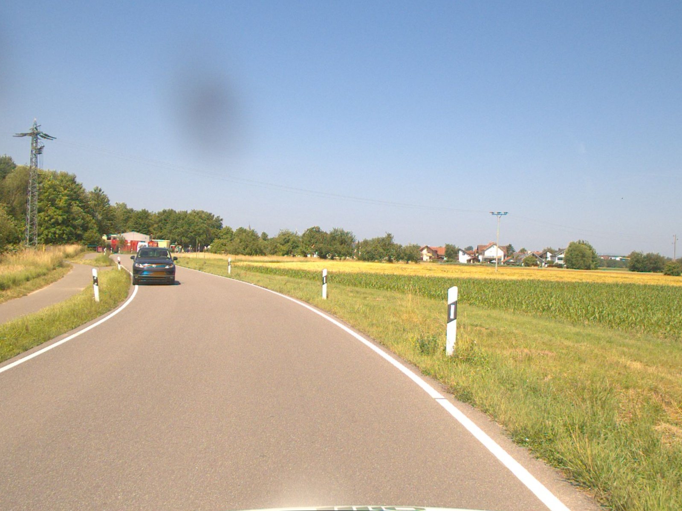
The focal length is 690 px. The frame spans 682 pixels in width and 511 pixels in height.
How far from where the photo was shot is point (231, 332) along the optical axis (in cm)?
1348

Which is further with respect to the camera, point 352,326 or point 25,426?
point 352,326

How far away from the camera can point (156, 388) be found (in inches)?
312

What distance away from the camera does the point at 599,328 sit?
2332 cm

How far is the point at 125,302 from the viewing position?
21.5m

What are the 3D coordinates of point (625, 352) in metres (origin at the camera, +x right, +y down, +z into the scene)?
(6.69, 2.17, 16.25)

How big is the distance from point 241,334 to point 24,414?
6672 mm

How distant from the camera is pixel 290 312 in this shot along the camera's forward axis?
18.1m

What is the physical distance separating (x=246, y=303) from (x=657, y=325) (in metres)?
13.4

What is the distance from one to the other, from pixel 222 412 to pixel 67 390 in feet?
7.51

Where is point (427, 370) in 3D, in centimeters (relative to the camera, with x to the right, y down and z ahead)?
(110, 140, 878)

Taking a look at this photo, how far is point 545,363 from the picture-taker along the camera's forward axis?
11.7 m

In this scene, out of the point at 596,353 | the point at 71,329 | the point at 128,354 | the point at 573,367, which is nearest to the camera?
the point at 128,354

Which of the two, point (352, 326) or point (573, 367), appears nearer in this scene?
point (573, 367)

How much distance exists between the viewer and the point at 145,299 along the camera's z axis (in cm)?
2338

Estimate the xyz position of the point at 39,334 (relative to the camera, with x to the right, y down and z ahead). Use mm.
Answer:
(-5657, 1423, 12871)

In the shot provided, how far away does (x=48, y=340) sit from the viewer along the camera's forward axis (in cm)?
1225

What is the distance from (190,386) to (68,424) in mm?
1882

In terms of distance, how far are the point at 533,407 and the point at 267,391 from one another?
9.59ft

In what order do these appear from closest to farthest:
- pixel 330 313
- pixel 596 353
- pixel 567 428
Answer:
1. pixel 567 428
2. pixel 596 353
3. pixel 330 313

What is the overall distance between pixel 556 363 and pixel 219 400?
6.71 metres

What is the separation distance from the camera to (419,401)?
714cm

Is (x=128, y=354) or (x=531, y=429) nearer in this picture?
(x=531, y=429)
